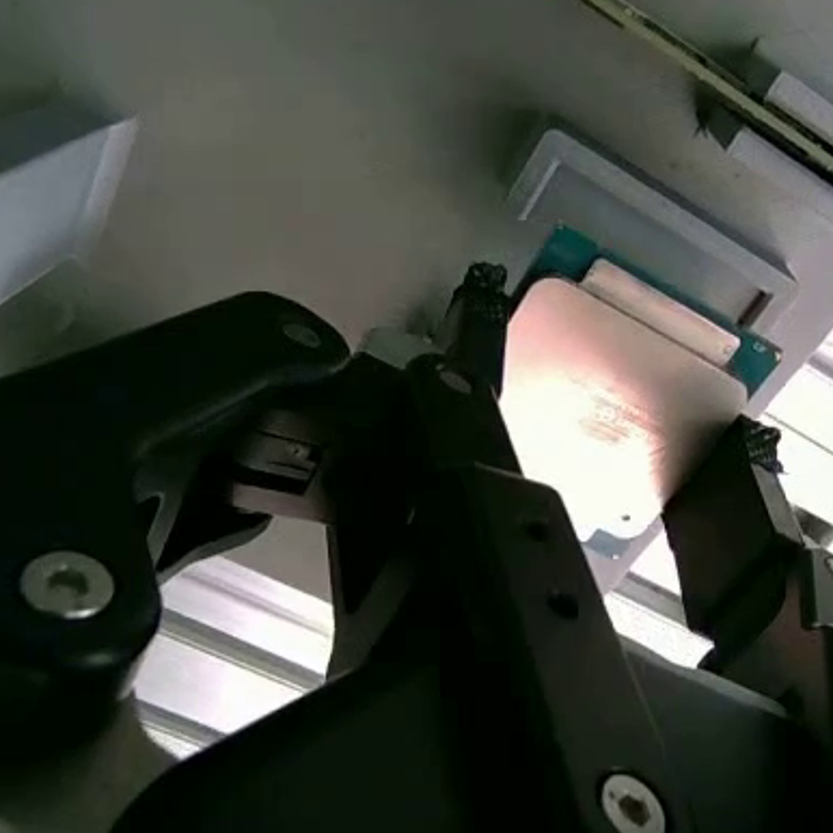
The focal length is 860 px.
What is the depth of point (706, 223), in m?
0.162
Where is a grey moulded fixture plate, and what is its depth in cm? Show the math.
Pixel: (570, 184)
Edge pixels: (519, 173), (770, 308)
Size in pixels = √((770 − 519)² + (308 − 173)²) = 285 px
True size ≈ 5.5 cm
Distance = focal length × true size / size in pixels = 860 × 5.5 / 285 = 16.6 cm
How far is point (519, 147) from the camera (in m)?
0.164
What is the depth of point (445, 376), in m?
0.110
